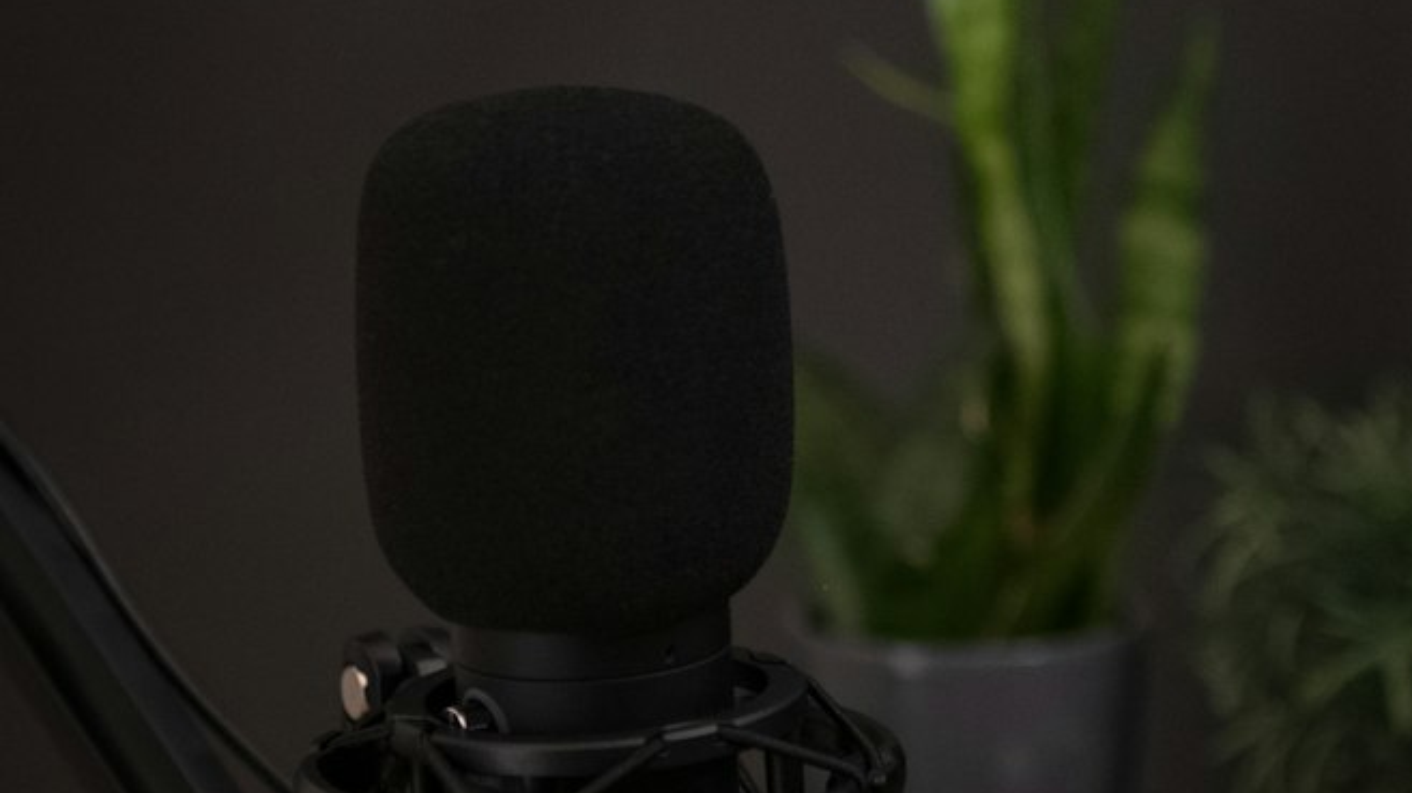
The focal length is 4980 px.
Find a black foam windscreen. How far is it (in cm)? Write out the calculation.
Position in the image: (572, 364)
Edge pixels: (562, 84), (589, 637)
Apparent size = √((589 − 562)² + (637 − 84)²) = 554 px
Actual size ≈ 10.6 cm
Distance from the camera = focal length × actual size / apparent size = 4980 × 10.6 / 554 = 95.3 cm
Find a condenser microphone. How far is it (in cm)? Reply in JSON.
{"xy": [579, 546], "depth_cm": 96.0}
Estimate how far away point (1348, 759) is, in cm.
150.3
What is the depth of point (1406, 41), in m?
1.619
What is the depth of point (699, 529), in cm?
97.0
